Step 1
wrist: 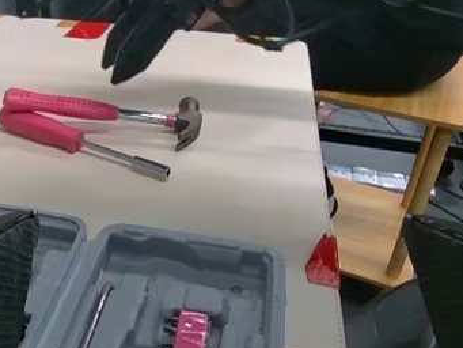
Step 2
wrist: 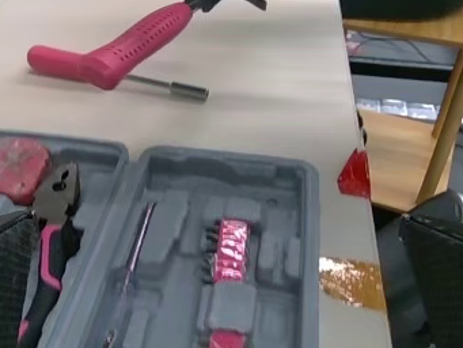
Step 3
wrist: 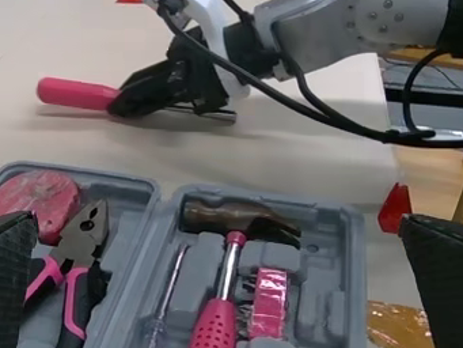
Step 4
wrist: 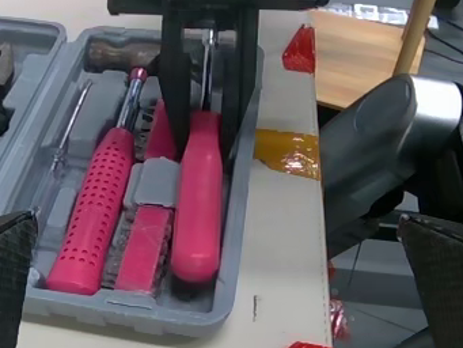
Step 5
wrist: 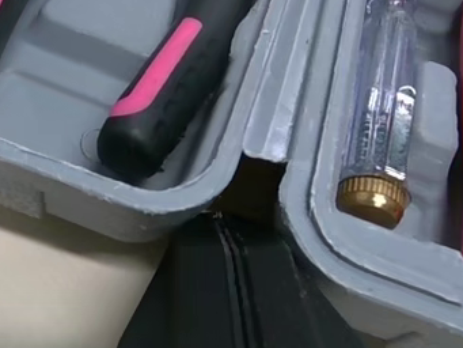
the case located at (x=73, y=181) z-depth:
0.08 metres
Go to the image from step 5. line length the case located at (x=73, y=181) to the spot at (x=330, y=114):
0.04 metres
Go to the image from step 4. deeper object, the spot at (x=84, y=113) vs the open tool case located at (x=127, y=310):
the spot at (x=84, y=113)
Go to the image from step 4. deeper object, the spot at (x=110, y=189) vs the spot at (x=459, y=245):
the spot at (x=110, y=189)
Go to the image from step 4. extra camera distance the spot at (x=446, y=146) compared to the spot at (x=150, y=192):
0.16 metres
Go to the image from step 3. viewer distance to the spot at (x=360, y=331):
0.28 metres
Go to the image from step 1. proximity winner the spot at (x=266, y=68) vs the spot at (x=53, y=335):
the spot at (x=53, y=335)
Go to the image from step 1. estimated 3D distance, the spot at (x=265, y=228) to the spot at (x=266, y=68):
0.28 metres
